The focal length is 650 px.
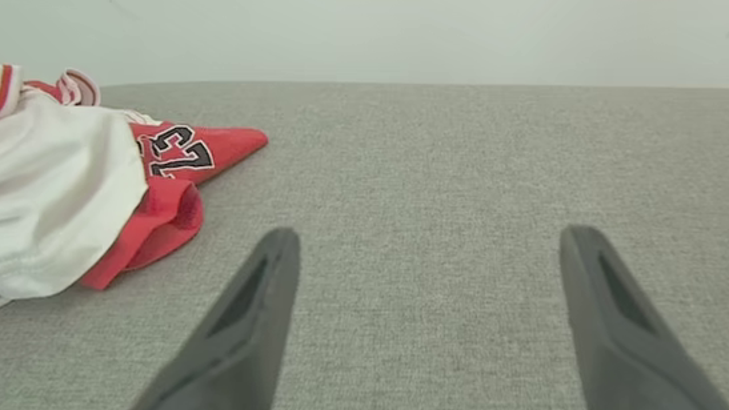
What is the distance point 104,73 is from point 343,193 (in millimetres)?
444

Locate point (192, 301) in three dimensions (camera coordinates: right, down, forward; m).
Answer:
(-0.069, 0.040, 0.266)

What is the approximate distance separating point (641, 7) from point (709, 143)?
280 millimetres

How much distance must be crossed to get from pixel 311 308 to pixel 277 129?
0.17m

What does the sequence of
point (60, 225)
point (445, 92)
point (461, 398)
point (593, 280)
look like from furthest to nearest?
point (445, 92)
point (60, 225)
point (461, 398)
point (593, 280)

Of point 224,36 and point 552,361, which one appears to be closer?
point 552,361

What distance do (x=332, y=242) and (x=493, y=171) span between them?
99mm

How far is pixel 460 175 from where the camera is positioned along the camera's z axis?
33.3 centimetres

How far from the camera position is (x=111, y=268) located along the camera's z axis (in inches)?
10.76

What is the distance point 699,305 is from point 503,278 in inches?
3.07

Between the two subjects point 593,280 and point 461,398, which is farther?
point 461,398

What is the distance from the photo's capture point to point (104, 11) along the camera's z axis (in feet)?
2.10

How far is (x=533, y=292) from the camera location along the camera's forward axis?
25.2 cm

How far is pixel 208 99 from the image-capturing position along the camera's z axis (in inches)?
18.25

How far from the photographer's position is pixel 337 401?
219 mm

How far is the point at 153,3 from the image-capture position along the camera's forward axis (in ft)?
2.07

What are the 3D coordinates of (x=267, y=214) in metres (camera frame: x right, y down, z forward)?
(-0.046, 0.005, 0.314)

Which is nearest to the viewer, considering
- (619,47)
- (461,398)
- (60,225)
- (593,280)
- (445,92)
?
(593,280)

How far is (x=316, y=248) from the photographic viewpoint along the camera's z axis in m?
0.29

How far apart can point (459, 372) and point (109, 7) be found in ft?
1.82

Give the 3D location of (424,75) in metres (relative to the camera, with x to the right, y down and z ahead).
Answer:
(0.061, -0.129, 0.635)

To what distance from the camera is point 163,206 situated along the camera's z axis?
0.948 feet

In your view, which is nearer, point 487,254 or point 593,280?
point 593,280
